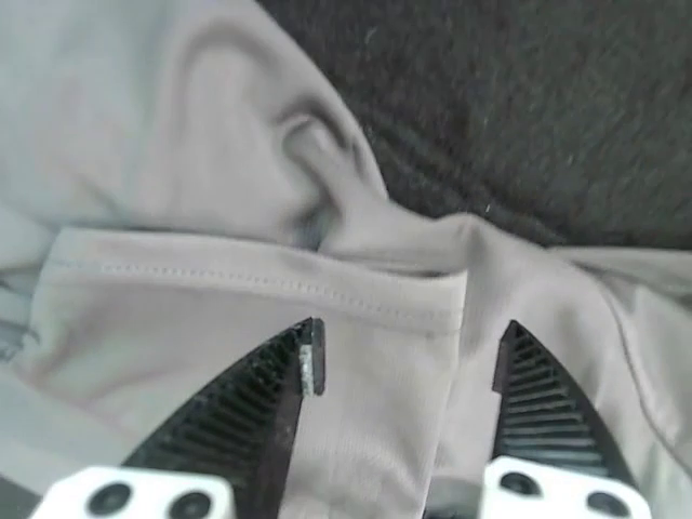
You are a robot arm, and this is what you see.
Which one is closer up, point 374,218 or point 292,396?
It looks like point 292,396 is nearer.
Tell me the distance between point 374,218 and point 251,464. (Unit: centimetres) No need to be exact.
~8 centimetres
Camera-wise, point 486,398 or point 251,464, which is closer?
Looks like point 251,464.
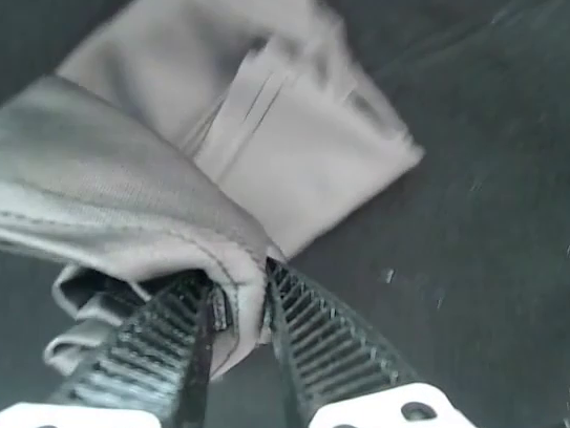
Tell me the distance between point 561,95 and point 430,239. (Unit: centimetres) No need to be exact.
~9 centimetres
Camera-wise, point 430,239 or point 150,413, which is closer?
Looks like point 150,413.
